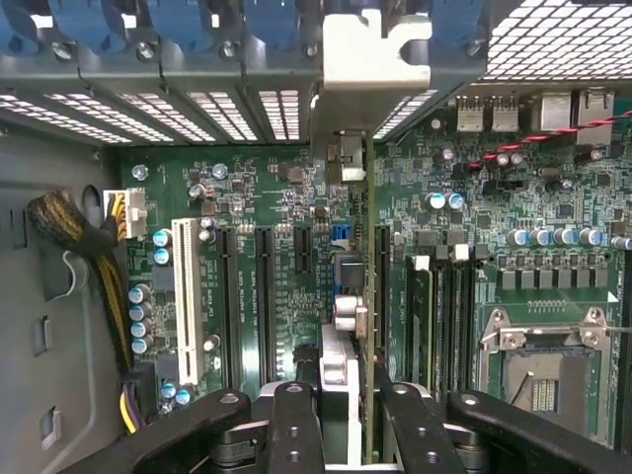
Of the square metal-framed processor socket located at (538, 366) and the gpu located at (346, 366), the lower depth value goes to the gpu.
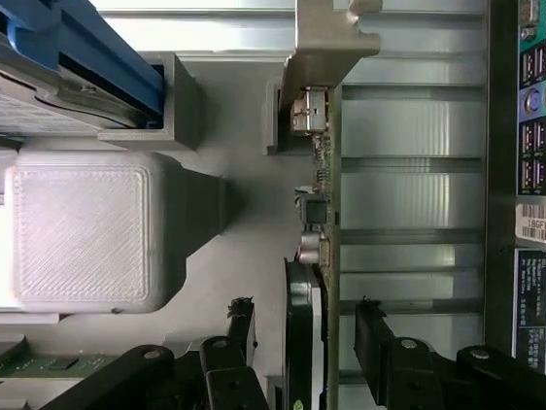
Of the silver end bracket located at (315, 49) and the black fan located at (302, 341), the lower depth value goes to the silver end bracket.
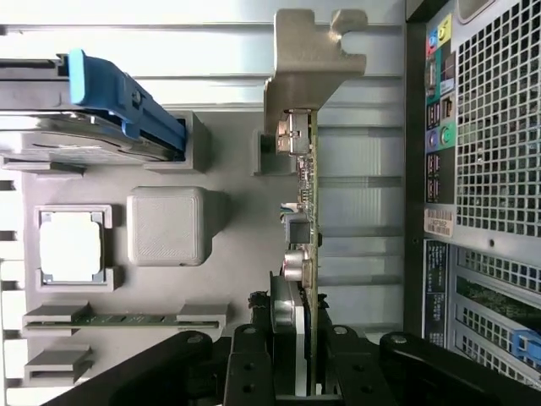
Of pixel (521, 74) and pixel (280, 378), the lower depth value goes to pixel (280, 378).
